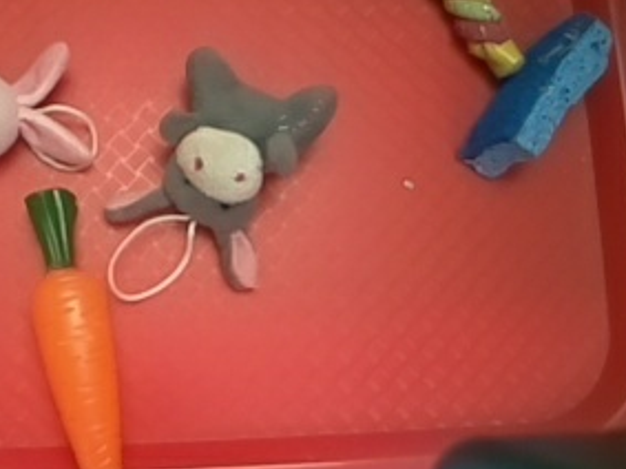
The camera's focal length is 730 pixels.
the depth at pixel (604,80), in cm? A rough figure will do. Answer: Roughly 33 centimeters from the viewpoint.
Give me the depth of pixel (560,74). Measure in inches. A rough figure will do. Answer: Maybe 12 inches.
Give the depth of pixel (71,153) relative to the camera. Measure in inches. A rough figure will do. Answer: About 11 inches.
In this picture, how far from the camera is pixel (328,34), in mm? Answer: I'd say 320 millimeters.
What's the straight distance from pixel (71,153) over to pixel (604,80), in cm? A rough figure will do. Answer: They're about 22 centimeters apart.
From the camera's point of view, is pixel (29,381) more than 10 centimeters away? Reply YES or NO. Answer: YES.
